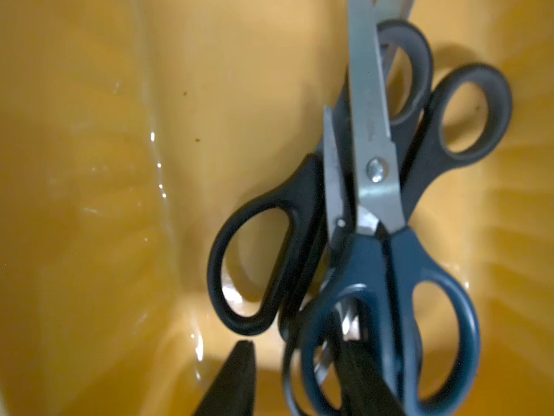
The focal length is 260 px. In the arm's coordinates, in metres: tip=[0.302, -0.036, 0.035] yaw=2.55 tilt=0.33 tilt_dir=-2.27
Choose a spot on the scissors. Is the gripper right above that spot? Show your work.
Scissors: at (298, 196)
Where the gripper would land: (297, 353)
Offset right in the image ≈ 0.002 m
Offset up in the image ≈ 0.053 m
Image right, in the arm's axes = (cos(yaw), sin(yaw)) = (cos(2.55), sin(2.55)) = (-0.830, 0.558)
Image up, in the arm's axes = (-sin(yaw), cos(yaw)) = (-0.558, -0.830)
Move = offset right × image right + offset up × image up = 0.002 × (-0.830, 0.558) + 0.053 × (-0.558, -0.830) = (-0.031, -0.043) m
Target = tip + move = (0.302, -0.036) + (-0.031, -0.043) = (0.271, -0.079) m
Distance to move = √((-0.031)² + (-0.043)²) = 0.053 m
Lined up (within 0.02 m)? 0.053 ≥ 0.02, so no
